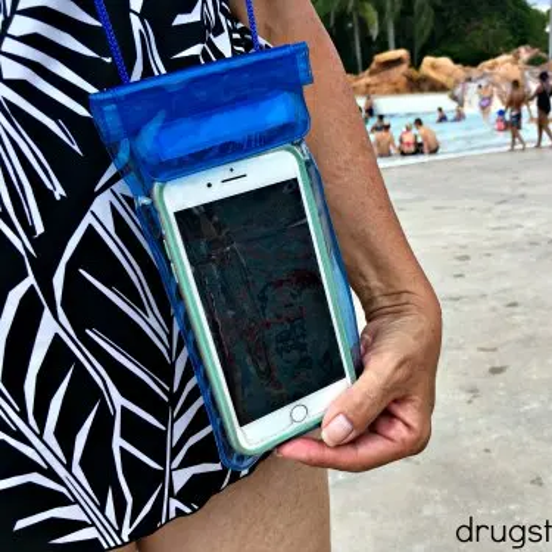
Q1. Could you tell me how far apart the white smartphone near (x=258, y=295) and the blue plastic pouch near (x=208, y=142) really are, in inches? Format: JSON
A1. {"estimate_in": 3.6}

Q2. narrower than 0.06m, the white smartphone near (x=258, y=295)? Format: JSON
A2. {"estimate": false}

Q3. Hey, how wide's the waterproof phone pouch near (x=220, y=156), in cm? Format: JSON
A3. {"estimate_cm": 9.6}

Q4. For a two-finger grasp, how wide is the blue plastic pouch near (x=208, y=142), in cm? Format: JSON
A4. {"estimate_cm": 9.6}

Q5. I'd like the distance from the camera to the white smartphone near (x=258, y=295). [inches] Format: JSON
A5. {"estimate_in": 24.8}

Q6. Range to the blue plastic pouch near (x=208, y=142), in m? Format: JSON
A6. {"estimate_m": 0.592}

